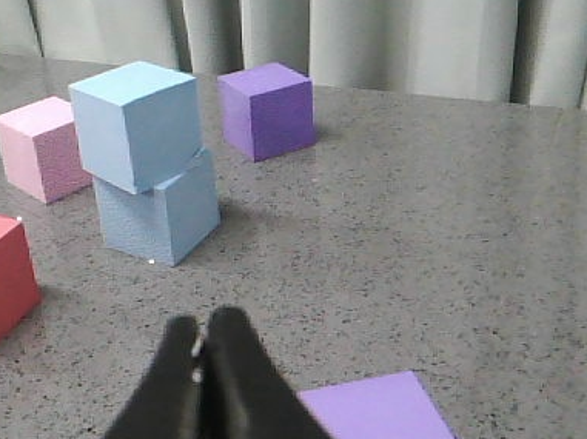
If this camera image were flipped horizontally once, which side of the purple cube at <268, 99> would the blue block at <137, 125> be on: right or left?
right
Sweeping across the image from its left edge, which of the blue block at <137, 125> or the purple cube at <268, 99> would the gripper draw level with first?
the blue block
